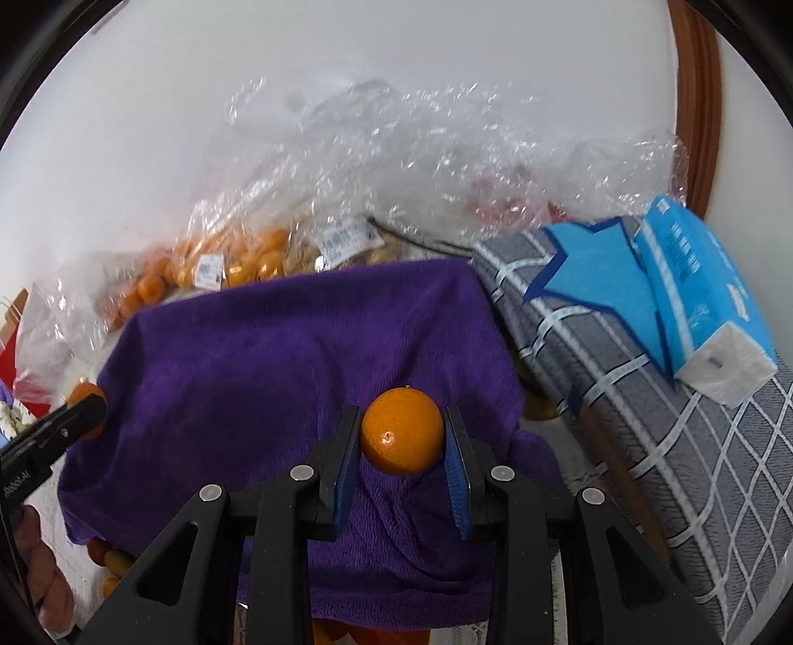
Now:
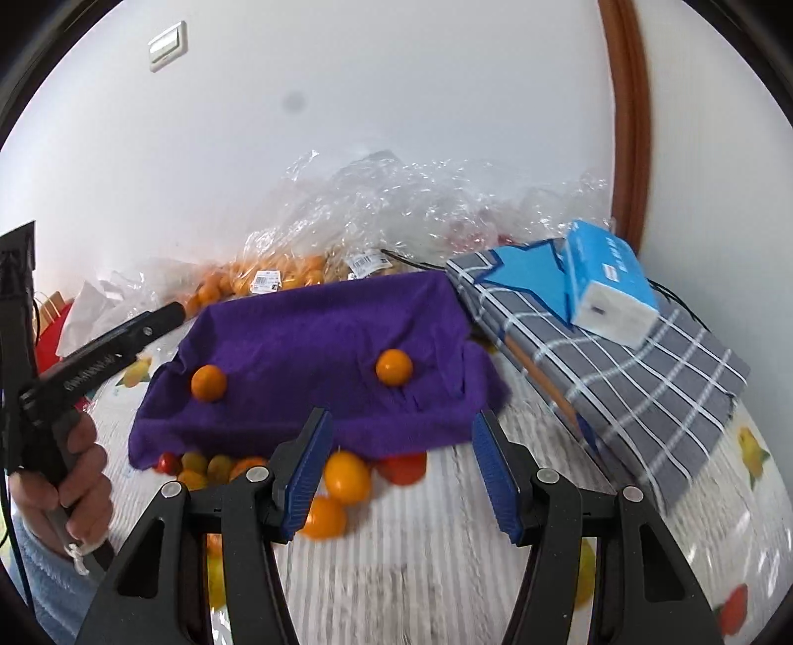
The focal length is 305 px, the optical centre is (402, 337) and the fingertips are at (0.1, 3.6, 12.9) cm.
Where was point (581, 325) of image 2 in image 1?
[684, 379]
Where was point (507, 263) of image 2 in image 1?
[572, 254]
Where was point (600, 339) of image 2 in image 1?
[702, 398]
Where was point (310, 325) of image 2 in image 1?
[257, 344]
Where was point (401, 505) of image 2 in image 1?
out of view
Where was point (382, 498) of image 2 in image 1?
out of view
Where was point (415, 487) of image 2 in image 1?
out of view
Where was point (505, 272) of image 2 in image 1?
[572, 271]
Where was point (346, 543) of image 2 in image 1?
out of view
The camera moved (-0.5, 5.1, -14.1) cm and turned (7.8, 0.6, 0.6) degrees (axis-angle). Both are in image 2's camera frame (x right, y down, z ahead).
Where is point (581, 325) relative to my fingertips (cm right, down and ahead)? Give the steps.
Same point in image 1: (684, 379)
Lens distortion: too large to triangulate
Depth ≈ 26.0 cm
Right of the camera ≈ 17.4 cm
Down from the camera ≈ -1.1 cm
From the fingertips = (right, down, depth) - fingertips = (17.4, -1.1, 26.0) - (0.1, 3.6, 12.9) = (17.3, -4.7, 13.1) cm
If I closed now, would that point be between the fingertips? no
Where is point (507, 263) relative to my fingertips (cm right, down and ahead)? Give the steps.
Same point in image 1: (572, 254)
Lens distortion: too large to triangulate
Depth ≈ 33.1 cm
Right of the camera ≈ 12.1 cm
Down from the camera ≈ -8.5 cm
From the fingertips = (right, down, depth) - fingertips = (12.1, -8.5, 33.1) - (0.1, 3.6, 12.9) = (12.0, -12.1, 20.2) cm
If I closed now, would that point be between the fingertips? no
